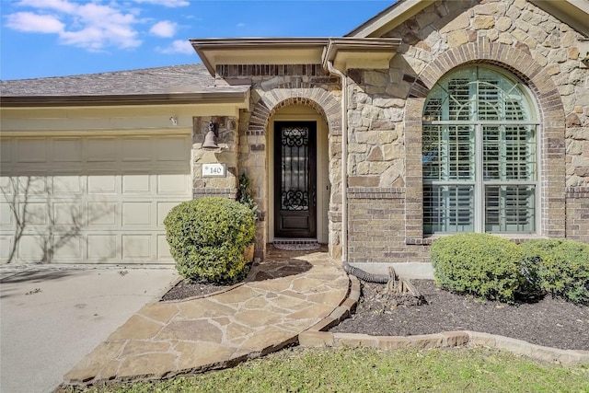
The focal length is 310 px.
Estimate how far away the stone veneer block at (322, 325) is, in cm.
340.6
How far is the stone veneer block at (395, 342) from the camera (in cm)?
313.1
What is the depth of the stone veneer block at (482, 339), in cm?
325.4
